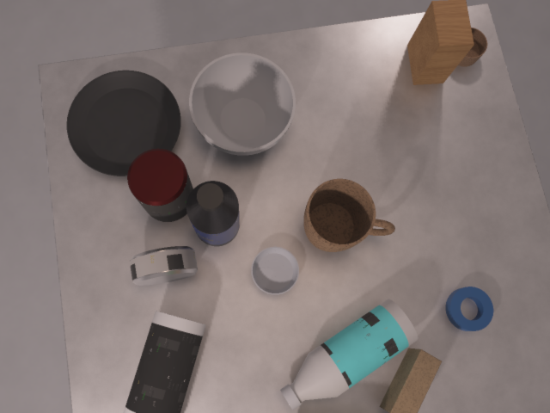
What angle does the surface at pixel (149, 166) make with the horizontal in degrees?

0

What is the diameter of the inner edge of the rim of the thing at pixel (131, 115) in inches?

6.3

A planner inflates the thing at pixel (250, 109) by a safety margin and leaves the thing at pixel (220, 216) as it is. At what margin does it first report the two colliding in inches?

2.3

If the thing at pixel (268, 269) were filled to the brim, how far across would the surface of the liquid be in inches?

2.5

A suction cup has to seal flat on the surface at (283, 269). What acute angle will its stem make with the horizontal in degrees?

90

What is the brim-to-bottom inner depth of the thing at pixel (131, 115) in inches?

0.6

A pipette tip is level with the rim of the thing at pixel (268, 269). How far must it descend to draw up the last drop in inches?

0.6

